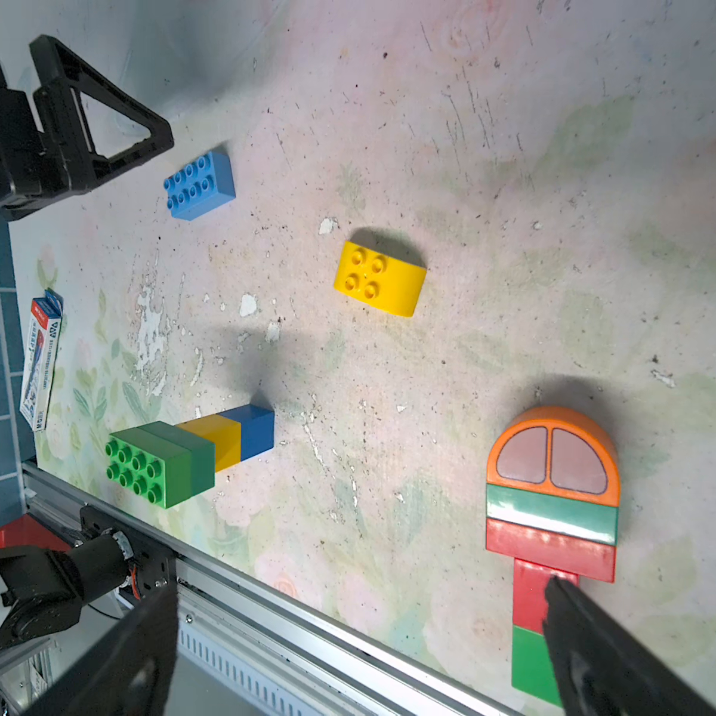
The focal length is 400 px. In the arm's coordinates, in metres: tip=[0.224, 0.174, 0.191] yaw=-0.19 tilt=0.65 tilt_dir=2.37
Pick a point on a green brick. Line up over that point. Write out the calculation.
Green brick: pixel (586, 520)
Going straight down, the gripper lands at: (498, 442)
Error right in the image: about 0.044 m
Error up in the image: about -0.030 m
Image right, in the arm's axes = (cos(yaw), sin(yaw)) = (cos(-0.19), sin(-0.19)) = (0.982, -0.189)
Image up, in the arm's axes = (-sin(yaw), cos(yaw)) = (0.189, 0.982)
Move = error right * image right + error up * image up = 0.044 * (0.982, -0.189) + (-0.030) * (0.189, 0.982) = (0.038, -0.038) m
New position = tip + move = (0.224, 0.174) + (0.038, -0.038) = (0.262, 0.136) m
Length of the move = sqrt(0.038^2 + (-0.038)^2) = 0.054 m
Already lined up (within 0.02 m)? 0.054 >= 0.02, so no
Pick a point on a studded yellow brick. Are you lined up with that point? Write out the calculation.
Studded yellow brick: pixel (375, 279)
Going straight down, the gripper lands at: (498, 442)
Error right in the image: about -0.083 m
Error up in the image: about 0.084 m
Image right, in the arm's axes = (cos(yaw), sin(yaw)) = (cos(-0.19), sin(-0.19)) = (0.982, -0.189)
Image up, in the arm's axes = (-sin(yaw), cos(yaw)) = (0.189, 0.982)
Move = error right * image right + error up * image up = -0.083 * (0.982, -0.189) + 0.084 * (0.189, 0.982) = (-0.066, 0.098) m
New position = tip + move = (0.224, 0.174) + (-0.066, 0.098) = (0.158, 0.272) m
Length of the move = sqrt((-0.066)^2 + 0.098^2) = 0.118 m
Lined up (within 0.02 m)? 0.118 >= 0.02, so no
